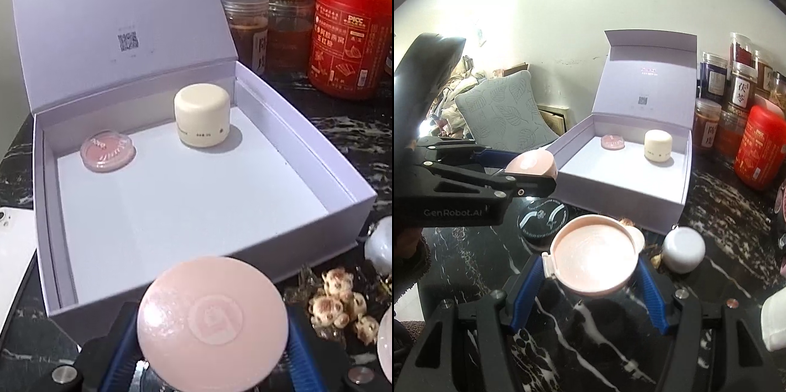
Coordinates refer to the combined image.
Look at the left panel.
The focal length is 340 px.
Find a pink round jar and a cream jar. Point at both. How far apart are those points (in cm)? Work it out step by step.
Pink round jar: at (212, 314), depth ≈ 10.8 cm
Cream jar: at (202, 115), depth ≈ 30.1 cm
Difference across the image ≈ 12.5 cm
Depth difference = 30.1 - 10.8 = 19.3 cm
Straight-line distance = √(difference across the image² + depth difference²) = √(12.5² + 19.3²) = 23.0 cm
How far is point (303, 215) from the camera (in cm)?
27.7
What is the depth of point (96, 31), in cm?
29.5
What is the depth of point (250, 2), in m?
0.323
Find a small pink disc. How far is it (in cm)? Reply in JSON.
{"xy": [108, 152], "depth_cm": 31.6}
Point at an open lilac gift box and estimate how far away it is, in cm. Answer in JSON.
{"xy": [197, 209], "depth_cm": 28.2}
